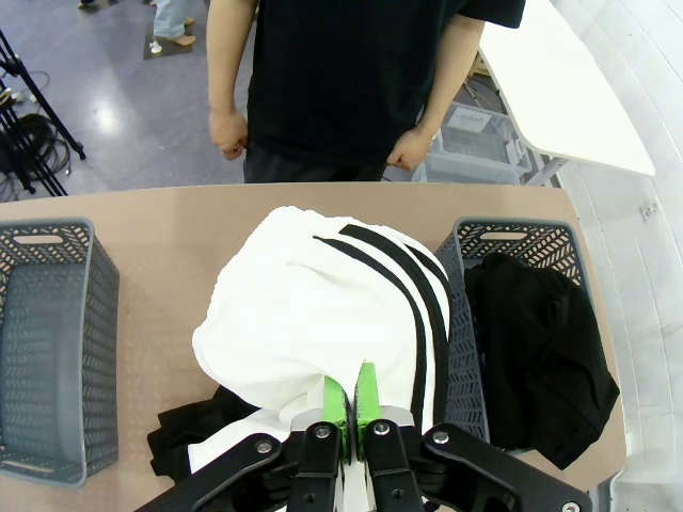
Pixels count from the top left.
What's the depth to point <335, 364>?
I'd say 5.3 inches.

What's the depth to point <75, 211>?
I'd say 19.8 inches.

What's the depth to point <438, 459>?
I'd say 3.4 inches.

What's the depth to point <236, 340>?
I'd say 5.7 inches.

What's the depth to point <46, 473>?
I'd say 11.8 inches.

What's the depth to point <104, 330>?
I'd say 16.1 inches.

